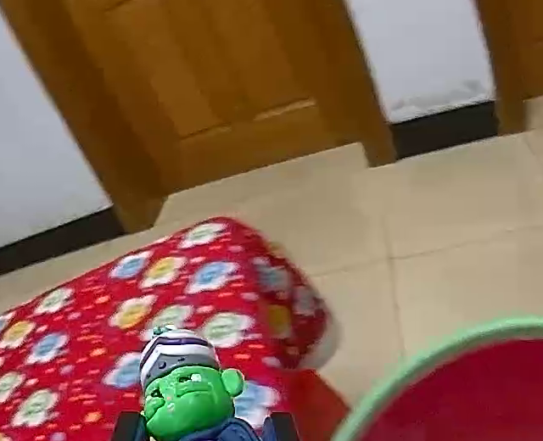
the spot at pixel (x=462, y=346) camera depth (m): 0.31
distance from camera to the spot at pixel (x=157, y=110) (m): 1.83
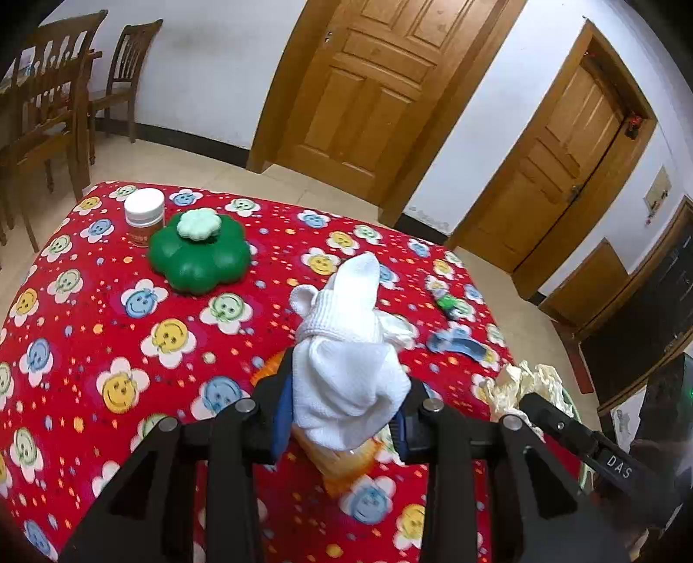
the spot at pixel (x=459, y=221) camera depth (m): 1.53
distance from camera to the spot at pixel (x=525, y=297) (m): 1.84
